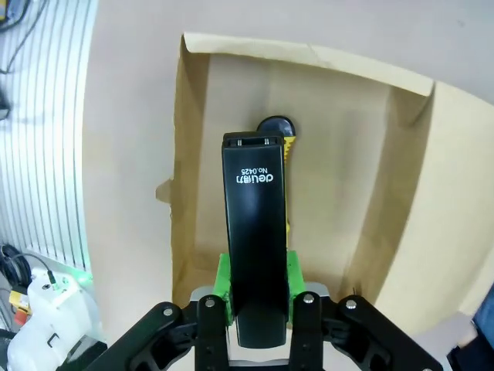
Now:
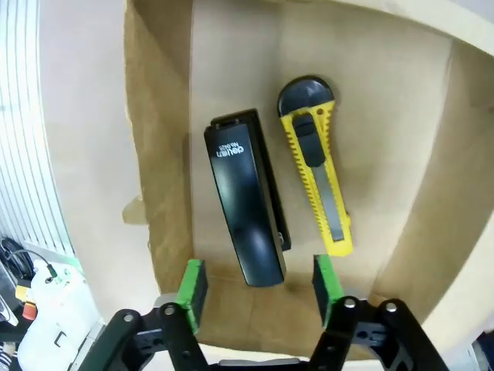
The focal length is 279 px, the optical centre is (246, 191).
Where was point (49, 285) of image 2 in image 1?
[46, 291]
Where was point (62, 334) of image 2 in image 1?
[56, 336]
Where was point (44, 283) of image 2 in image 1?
[41, 289]
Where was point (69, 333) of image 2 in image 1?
[62, 335]
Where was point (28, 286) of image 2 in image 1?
[24, 292]
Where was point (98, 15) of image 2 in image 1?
[139, 55]
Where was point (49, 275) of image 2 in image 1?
[47, 282]
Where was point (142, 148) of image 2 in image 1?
[176, 145]
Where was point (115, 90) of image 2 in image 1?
[147, 113]
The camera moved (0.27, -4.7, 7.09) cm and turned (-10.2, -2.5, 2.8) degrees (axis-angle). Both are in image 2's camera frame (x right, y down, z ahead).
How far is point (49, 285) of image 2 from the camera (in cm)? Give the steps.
In image 1: (46, 291)
Lens distortion: too large to triangulate
Depth by eye ≈ 47.0 cm
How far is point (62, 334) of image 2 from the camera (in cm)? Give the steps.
In image 1: (56, 336)
Lens distortion: too large to triangulate
Depth by eye ≈ 40.6 cm
